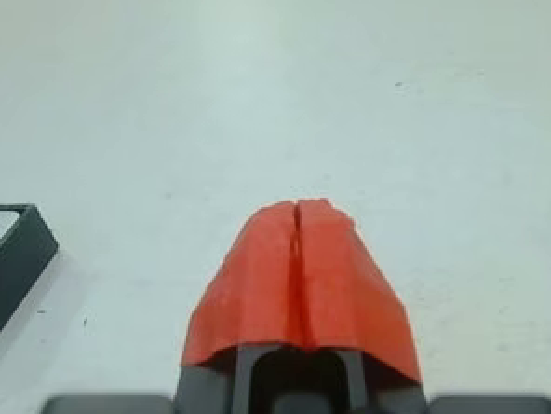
Query: Give the depth of the spot at (177, 222) relative to the camera. Say it as you would aloud.
Result: Twenty-one centimetres
Query: Depth comparison between the spot at (282, 34) and the spot at (304, 176): which is farther?
Result: The spot at (282, 34)
Query: By what amount is the spot at (220, 77) deeper than the spot at (438, 366)? Say it as you would aloud.
Result: Nineteen centimetres
Query: Find the distance between the spot at (136, 235) and the camera. Say it as you would aloud.
Result: Twenty-one centimetres
Query: How much distance separates the camera from the spot at (492, 241)? Say it as you would aloud.
Result: Seventeen centimetres
